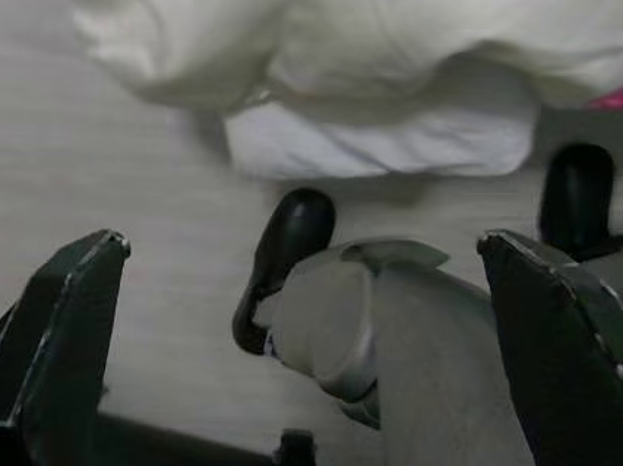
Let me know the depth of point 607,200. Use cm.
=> Approx. 65.3 cm.
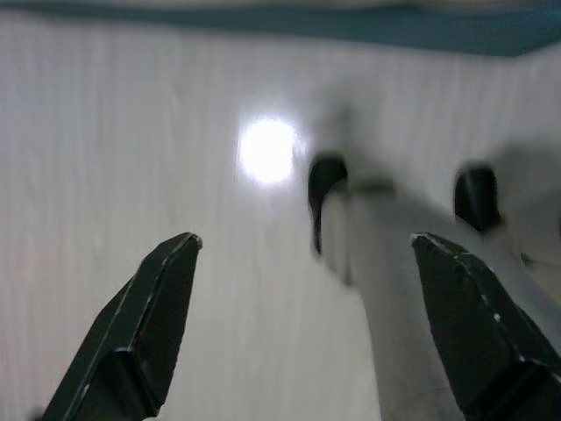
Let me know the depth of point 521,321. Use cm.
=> Approx. 7.3 cm.
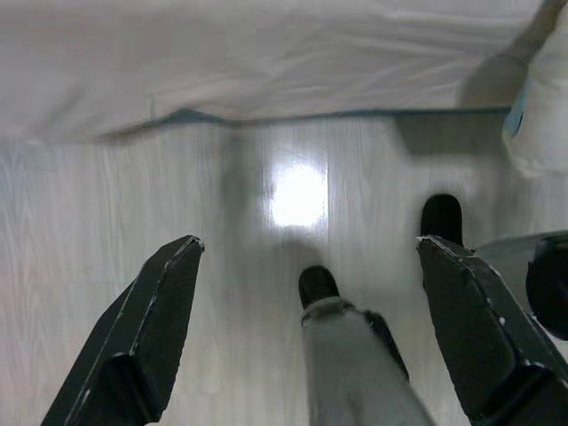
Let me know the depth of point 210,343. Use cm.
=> Approx. 64.4 cm.
